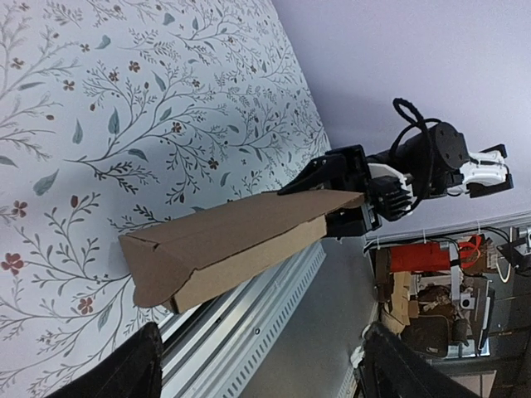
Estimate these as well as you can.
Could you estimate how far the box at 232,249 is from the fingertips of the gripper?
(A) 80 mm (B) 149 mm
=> (A) 80 mm
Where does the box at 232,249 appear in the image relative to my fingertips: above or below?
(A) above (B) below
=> (A) above
